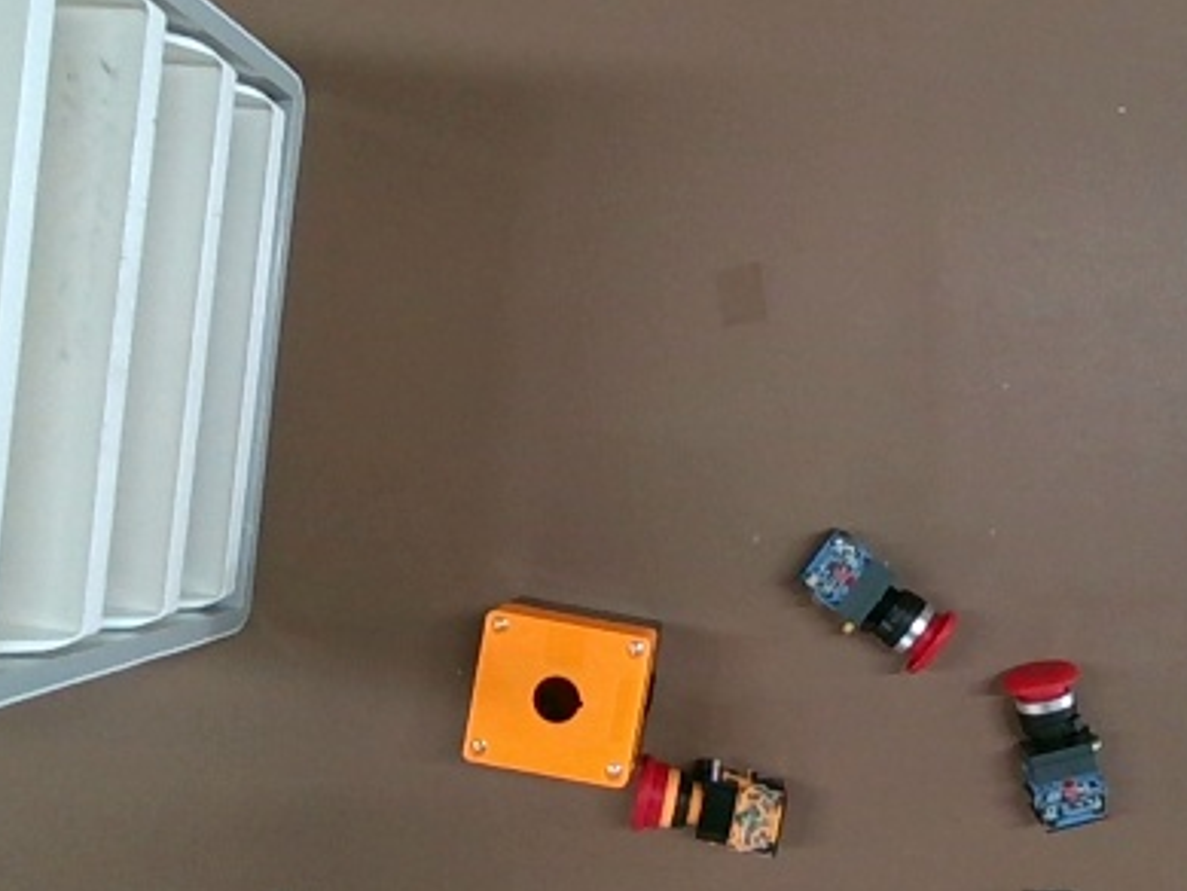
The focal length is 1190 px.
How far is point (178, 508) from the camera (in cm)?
51.7
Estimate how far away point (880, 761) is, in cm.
60.6
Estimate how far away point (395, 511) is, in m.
0.608
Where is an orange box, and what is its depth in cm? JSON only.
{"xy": [562, 691], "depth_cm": 55.2}
